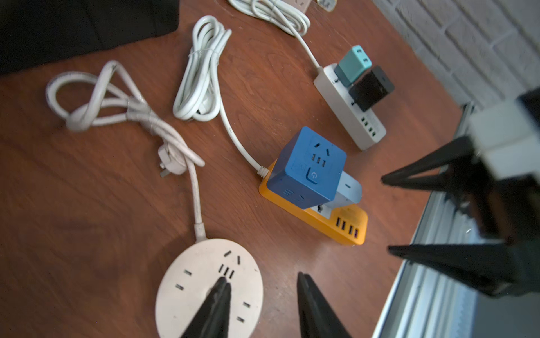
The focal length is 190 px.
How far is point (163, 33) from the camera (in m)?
0.265
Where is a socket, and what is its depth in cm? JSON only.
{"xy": [362, 124], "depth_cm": 33.1}
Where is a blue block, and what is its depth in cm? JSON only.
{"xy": [310, 163], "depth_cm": 19.4}
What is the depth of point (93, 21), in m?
0.199
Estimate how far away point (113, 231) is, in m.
0.192
